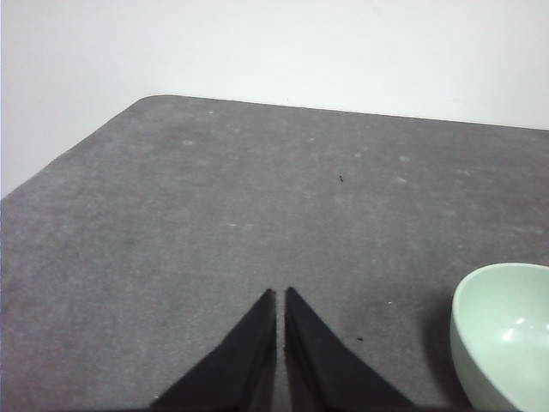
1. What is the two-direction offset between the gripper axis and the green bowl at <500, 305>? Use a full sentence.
The alignment correction needed for the green bowl at <500, 305> in the gripper frame is 5.9 in to the right and 3.4 in down.
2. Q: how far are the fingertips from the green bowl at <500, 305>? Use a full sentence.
The gap between the jaw tips and the green bowl at <500, 305> is about 8.3 in.
